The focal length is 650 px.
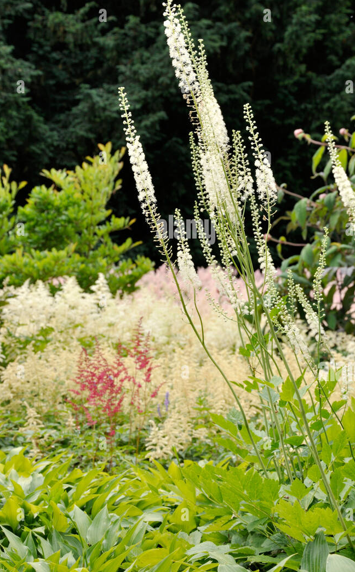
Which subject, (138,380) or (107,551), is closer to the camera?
(107,551)

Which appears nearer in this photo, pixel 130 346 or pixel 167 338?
pixel 130 346

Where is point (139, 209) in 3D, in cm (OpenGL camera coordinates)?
(-83, 169, -1427)

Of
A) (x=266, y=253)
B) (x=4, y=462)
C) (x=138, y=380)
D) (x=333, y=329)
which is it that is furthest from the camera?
(x=333, y=329)

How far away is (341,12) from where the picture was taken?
44.2 feet

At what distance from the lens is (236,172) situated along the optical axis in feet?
6.74

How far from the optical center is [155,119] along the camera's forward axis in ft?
41.5

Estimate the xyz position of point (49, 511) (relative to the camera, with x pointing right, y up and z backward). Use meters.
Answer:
(-0.45, -0.78, -2.30)

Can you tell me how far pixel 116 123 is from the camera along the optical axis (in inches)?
516

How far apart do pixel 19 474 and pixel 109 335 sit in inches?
89.2

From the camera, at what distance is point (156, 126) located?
41.7 ft

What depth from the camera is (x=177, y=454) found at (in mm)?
3044

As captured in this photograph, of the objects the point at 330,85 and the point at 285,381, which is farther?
the point at 330,85

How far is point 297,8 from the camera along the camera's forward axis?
1296 cm

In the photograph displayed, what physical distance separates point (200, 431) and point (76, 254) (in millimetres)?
3481

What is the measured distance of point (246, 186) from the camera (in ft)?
6.79

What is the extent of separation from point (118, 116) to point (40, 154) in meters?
1.78

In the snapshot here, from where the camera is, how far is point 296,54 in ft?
45.0

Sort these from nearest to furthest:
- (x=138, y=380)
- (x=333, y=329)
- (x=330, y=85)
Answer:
(x=138, y=380), (x=333, y=329), (x=330, y=85)

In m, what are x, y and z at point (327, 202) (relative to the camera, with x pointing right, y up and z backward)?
(1.11, 0.62, -4.77)

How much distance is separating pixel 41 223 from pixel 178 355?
9.06 ft

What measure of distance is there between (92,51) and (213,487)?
43.0 feet

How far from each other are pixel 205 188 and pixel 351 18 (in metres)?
13.9
